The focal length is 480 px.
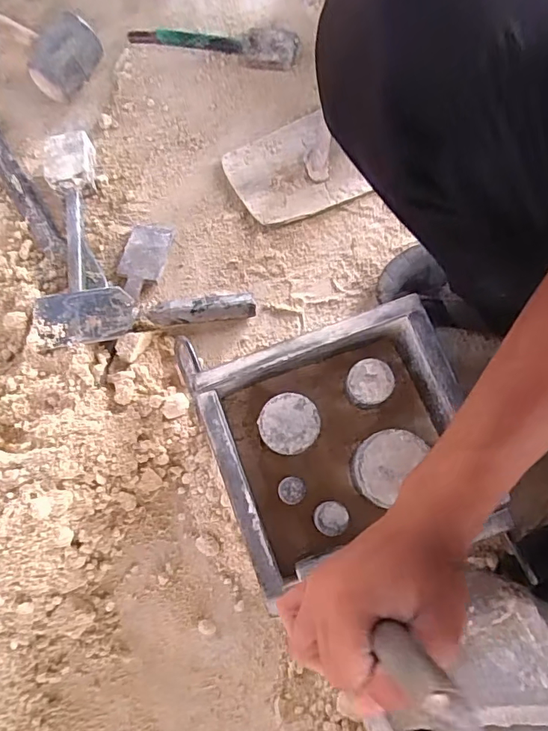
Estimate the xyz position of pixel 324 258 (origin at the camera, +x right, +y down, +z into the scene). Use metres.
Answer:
(0.064, -0.135, 0.644)

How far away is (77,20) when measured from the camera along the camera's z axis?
0.66 metres

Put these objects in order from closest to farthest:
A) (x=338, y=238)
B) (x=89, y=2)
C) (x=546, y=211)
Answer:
(x=546, y=211), (x=338, y=238), (x=89, y=2)

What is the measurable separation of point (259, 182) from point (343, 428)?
0.35m

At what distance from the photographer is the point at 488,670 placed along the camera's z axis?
0.45 metres

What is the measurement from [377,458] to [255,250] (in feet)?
1.07

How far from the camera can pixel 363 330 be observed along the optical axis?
0.49 meters

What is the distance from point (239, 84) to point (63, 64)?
23.4 cm

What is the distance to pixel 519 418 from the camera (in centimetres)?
28.6

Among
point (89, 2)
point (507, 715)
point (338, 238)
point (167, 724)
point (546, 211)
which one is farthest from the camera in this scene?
point (89, 2)

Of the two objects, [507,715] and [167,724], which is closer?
[507,715]

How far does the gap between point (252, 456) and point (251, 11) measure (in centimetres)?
64.8

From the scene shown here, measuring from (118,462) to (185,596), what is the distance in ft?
0.57

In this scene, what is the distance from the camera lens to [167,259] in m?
0.63

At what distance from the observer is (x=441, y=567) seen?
0.26 m

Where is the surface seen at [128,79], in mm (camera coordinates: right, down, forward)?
(-209, -405, 716)

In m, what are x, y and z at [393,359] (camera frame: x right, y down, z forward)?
(0.133, -0.005, 0.545)

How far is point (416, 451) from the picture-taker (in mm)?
459

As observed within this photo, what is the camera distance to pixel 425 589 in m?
0.25

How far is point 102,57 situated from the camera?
71.2 cm

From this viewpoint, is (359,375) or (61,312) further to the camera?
(61,312)

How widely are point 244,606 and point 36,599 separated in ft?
0.76

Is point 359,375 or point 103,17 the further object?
point 103,17
